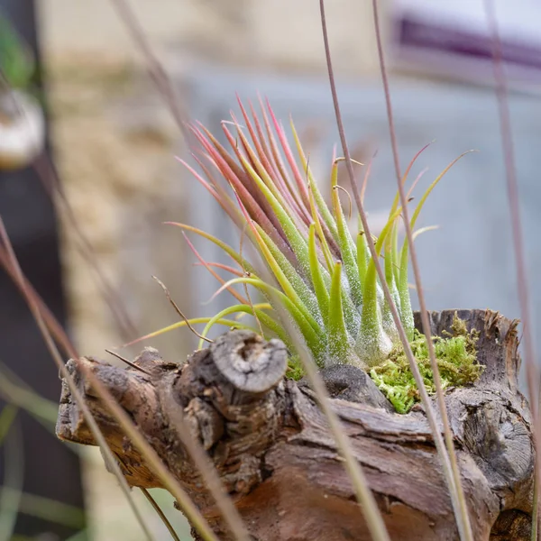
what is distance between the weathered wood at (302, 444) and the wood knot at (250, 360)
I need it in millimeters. About 29 mm, straight-line.
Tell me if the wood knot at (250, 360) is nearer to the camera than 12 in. yep
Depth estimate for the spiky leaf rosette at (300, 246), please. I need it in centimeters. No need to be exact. Looks like 28 cm.
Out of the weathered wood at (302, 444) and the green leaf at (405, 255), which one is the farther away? The green leaf, by depth.
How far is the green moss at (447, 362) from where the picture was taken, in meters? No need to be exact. That's 0.28 m.
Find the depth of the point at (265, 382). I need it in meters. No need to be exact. Around 0.22 m.
